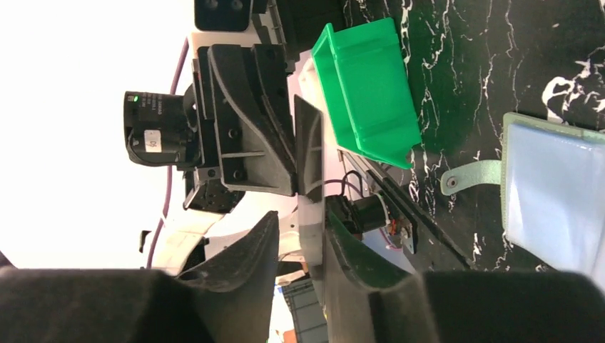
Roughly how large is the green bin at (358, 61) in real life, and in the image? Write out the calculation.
Real span ≈ 15.1 cm
Opposite edges: (351, 28), (382, 161)
Span in the image = sqrt((382 - 351)^2 + (161 - 28)^2) = 137 px
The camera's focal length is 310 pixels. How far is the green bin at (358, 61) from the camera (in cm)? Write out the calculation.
Depth = focal length * real span / span in the image = 310 * 15.1 / 137 = 34.2 cm
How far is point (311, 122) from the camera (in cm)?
13.5
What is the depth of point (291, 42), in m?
0.497
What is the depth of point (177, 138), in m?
0.281
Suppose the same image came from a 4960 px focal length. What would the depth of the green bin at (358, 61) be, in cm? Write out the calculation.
Depth = focal length * real span / span in the image = 4960 * 15.1 / 137 = 546.7 cm
